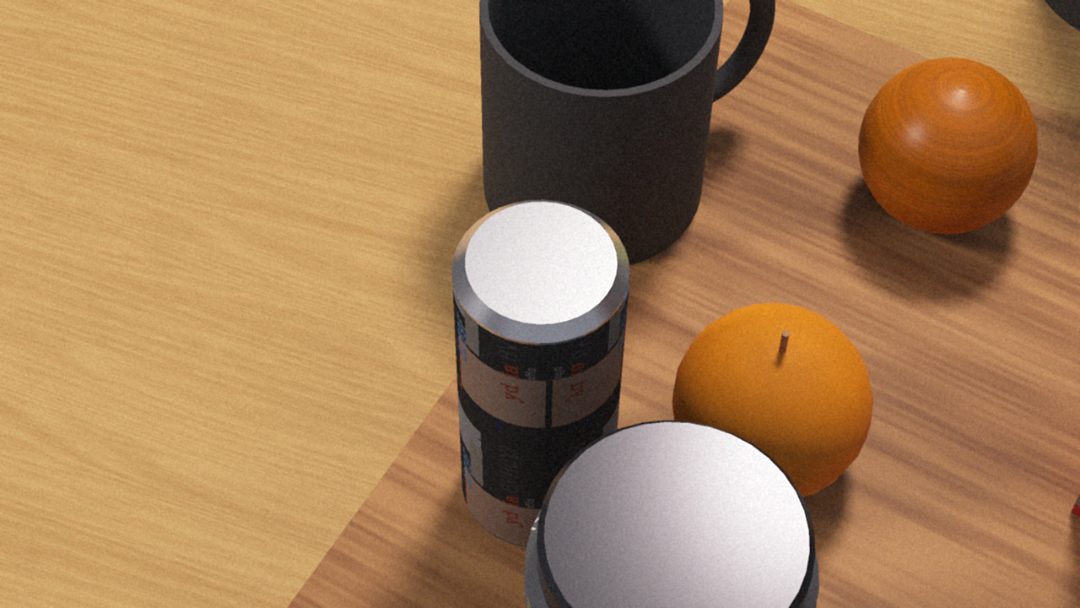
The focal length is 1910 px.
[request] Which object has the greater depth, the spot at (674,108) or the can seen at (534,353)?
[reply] Measured from the camera, the farther of the spot at (674,108) and the can seen at (534,353) is the spot at (674,108).
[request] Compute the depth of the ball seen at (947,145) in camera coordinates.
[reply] The ball seen at (947,145) has a depth from the camera of 69.3 centimeters.
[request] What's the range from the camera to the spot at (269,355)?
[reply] The distance between the lens and the spot at (269,355) is 70.8 centimeters.
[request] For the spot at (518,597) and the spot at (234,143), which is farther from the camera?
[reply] In this photo, of the spot at (518,597) and the spot at (234,143), the more distant one is the spot at (234,143).
